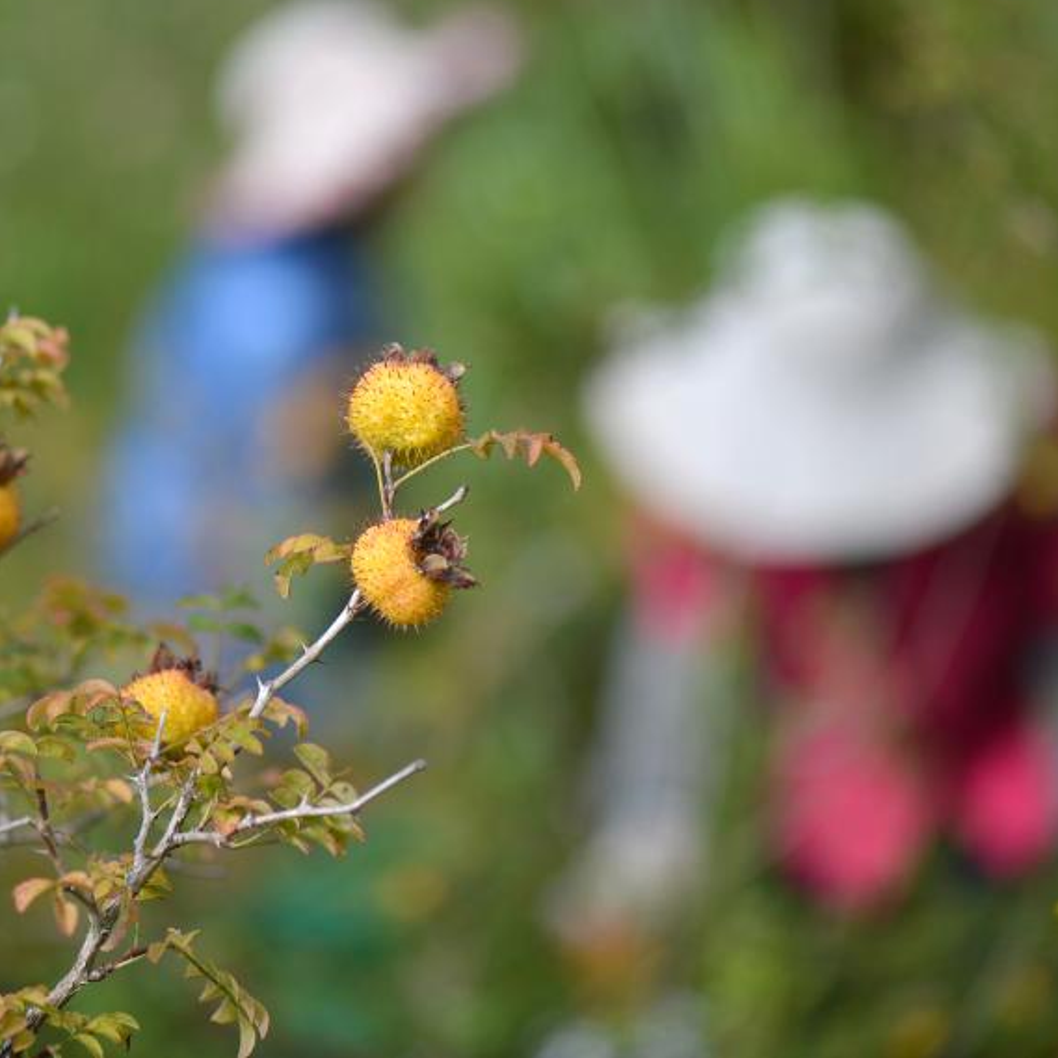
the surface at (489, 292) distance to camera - 1.9 m
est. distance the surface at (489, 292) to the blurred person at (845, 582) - 0.3 m
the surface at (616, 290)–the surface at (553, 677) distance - 0.4 m
